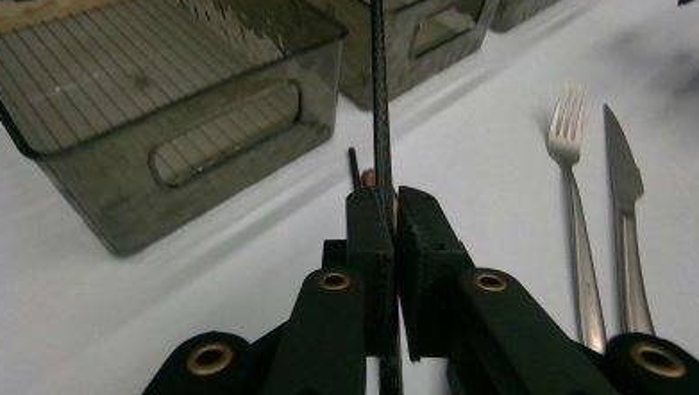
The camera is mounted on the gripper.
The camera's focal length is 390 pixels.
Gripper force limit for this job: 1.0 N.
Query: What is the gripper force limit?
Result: 1.0 N
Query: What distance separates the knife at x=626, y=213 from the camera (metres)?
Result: 0.244
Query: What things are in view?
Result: Translucent grey bins, a fork, a knife, thin black sticks and a black gripper are in view.
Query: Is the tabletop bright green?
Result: No, it's white.
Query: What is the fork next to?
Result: The fork is next to the knife.
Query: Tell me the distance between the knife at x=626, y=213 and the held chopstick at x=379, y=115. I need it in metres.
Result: 0.207
